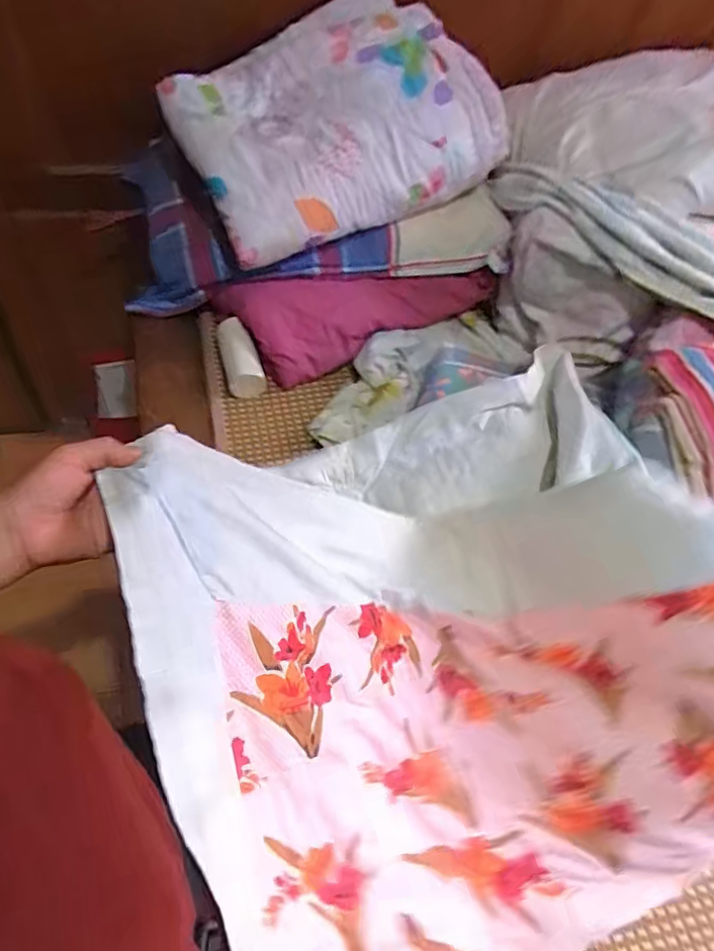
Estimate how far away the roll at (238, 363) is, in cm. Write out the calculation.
Endpoints: (229, 316), (251, 399)
Actual span ≈ 13.8 cm
Apparent span = sqrt((251 - 229)^2 + (399 - 316)^2) = 86 px
Focal length ≈ 570 px
Distance = focal length * actual span / apparent span = 570 * 13.8 / 86 = 91.5 cm
